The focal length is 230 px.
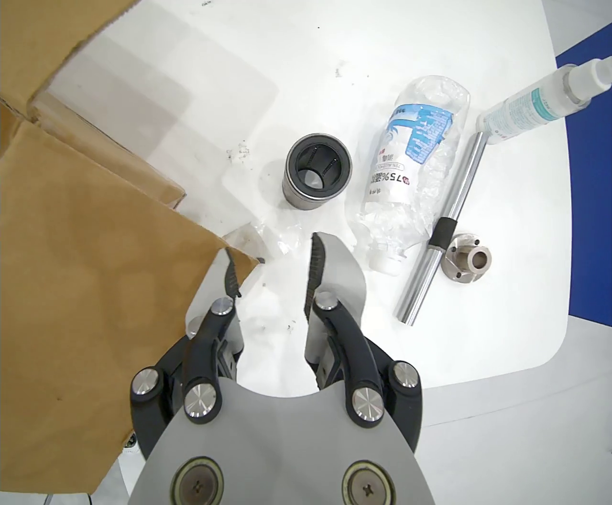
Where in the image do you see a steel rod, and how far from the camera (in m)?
(442,225), 0.246 m

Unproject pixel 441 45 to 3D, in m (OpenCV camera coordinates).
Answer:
(0.174, -0.243, 0.249)

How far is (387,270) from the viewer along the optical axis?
0.221 m

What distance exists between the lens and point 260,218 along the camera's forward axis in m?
0.248

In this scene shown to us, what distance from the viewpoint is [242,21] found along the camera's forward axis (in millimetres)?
234

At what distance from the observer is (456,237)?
258 millimetres

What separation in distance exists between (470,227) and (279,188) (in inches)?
9.00

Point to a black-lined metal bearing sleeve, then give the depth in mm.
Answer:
(316, 170), 231 mm

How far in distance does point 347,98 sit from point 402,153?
0.336 ft

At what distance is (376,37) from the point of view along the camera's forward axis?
0.802 feet

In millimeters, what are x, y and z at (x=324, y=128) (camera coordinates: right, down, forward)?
(30, -131, 246)

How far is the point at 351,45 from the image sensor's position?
243 mm

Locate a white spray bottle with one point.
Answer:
[541,102]

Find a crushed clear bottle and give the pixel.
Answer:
(414, 168)

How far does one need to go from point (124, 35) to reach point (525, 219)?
1.690ft

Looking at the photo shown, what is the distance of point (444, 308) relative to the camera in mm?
264

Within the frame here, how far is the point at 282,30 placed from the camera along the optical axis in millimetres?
238

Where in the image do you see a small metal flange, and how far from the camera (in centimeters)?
[465, 261], 24.1 centimeters

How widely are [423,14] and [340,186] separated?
26.9 cm
